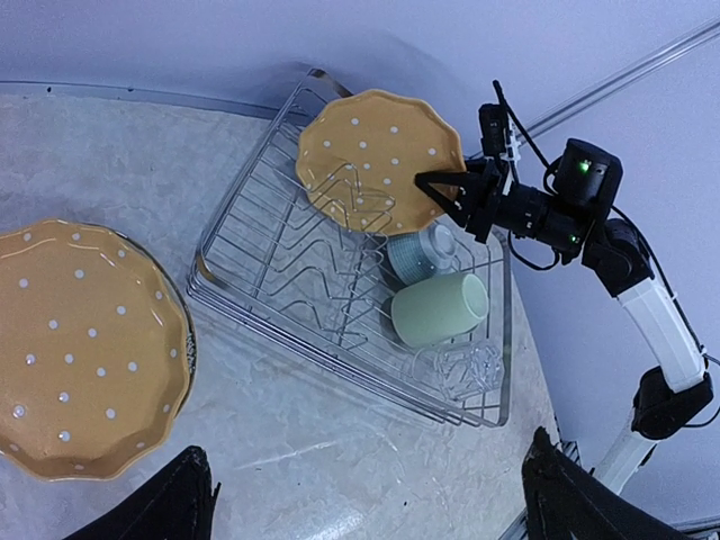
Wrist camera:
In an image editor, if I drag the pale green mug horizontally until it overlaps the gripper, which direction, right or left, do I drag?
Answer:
Left
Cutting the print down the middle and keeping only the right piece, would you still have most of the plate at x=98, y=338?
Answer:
No
